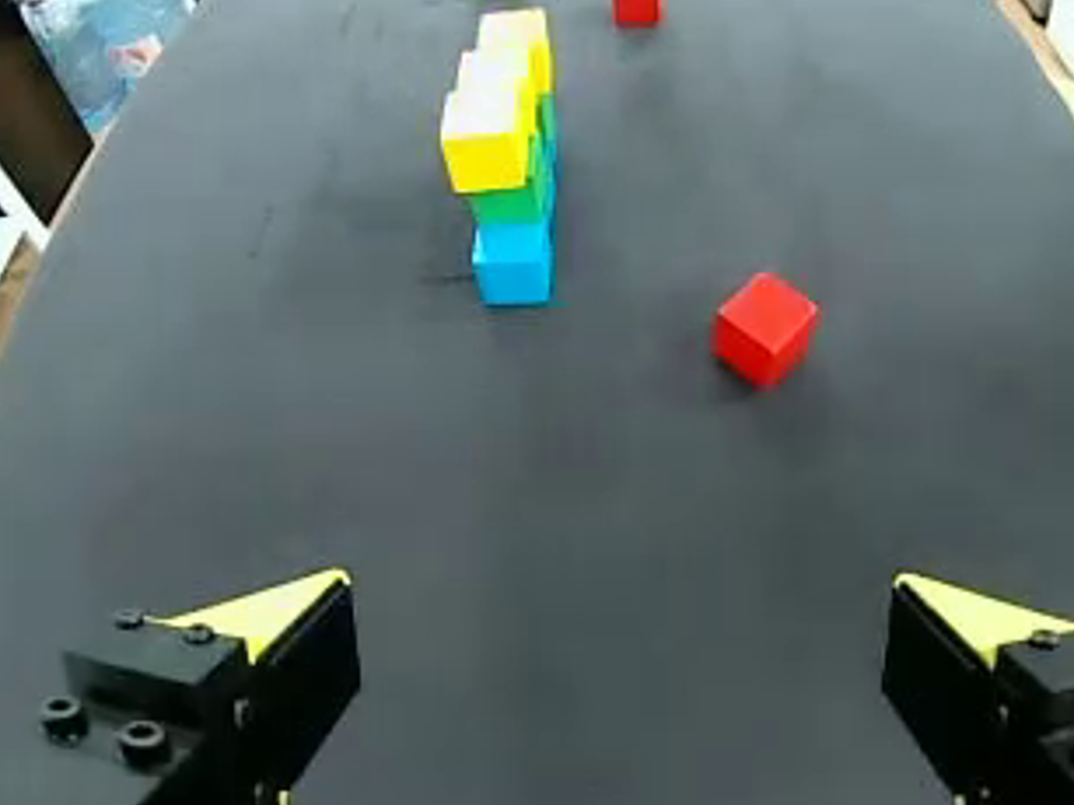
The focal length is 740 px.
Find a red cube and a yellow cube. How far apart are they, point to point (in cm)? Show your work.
Red cube: at (767, 327), depth: about 29.1 cm
Yellow cube: at (488, 145), depth: about 28.1 cm
Offset across the image: about 13.2 cm
Depth offset = 29.1 - 28.1 = 1.0 cm
Straight-line distance = sqrt(offset across the image^2 + depth offset^2) = sqrt(13.2^2 + 1.0^2) = 13.2 cm
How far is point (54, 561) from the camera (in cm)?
26.2
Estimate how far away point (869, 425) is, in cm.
29.3
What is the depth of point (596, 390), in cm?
30.9
